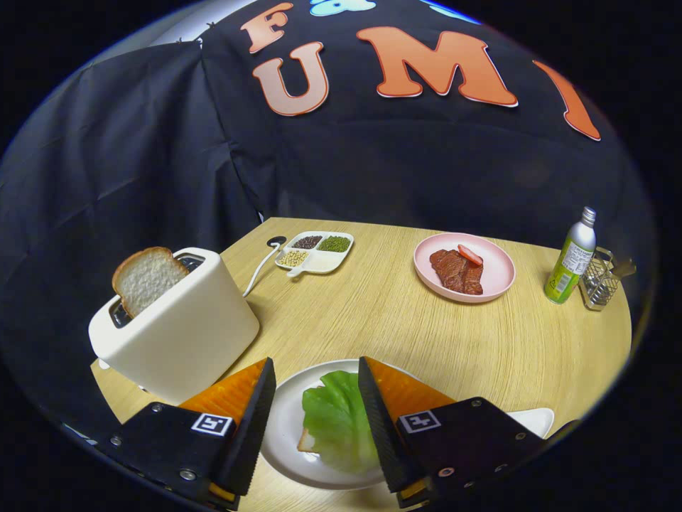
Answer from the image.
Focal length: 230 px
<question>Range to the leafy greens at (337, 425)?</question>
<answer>16.8 centimeters</answer>
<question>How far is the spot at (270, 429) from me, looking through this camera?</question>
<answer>17.9 centimeters</answer>
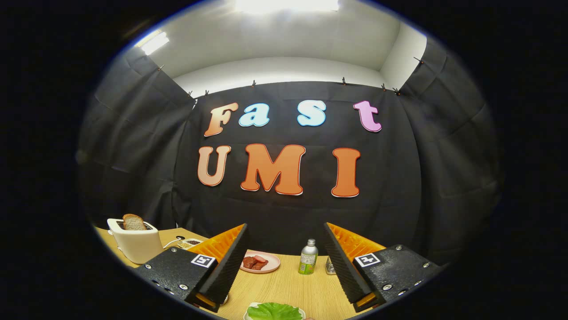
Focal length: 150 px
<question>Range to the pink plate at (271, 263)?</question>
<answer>48.3 centimeters</answer>
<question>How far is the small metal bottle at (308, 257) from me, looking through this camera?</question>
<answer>39.5 centimeters</answer>
